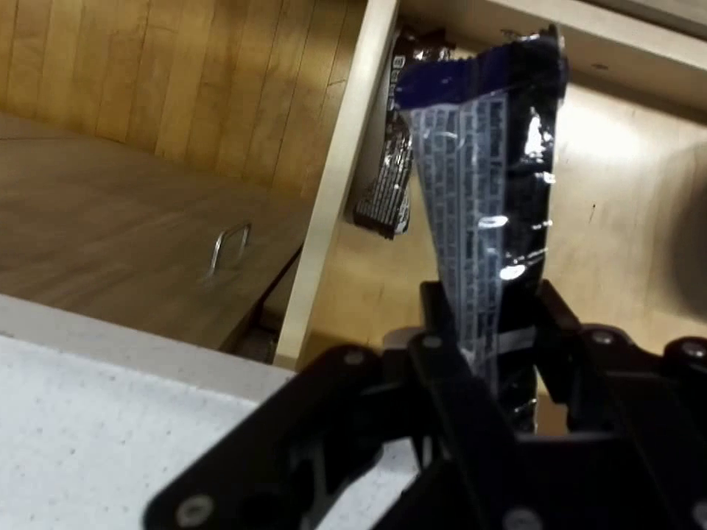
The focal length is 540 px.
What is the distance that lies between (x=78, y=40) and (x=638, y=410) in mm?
1220

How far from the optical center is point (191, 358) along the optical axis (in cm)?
24.4

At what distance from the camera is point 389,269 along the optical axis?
0.370 m

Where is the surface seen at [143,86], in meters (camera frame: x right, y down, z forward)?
(-0.402, -0.344, 1.070)

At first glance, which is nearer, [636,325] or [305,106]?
[636,325]

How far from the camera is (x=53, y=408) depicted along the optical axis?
0.229 metres

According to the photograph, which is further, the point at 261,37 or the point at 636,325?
the point at 261,37

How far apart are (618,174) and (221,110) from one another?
0.867 metres

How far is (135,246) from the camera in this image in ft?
1.584

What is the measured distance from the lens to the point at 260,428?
0.326 feet

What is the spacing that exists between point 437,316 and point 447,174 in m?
0.038

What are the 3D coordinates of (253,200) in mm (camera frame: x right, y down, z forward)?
(-149, -97, 824)

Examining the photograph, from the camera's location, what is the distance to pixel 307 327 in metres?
0.301

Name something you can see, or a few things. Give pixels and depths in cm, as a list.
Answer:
- brown-wrapped bar [384, 187]: 33.6 cm

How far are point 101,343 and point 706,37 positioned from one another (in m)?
0.302

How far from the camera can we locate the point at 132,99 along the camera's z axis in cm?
107.5

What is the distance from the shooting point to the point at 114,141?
3.565 feet

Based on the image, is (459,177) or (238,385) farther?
(238,385)
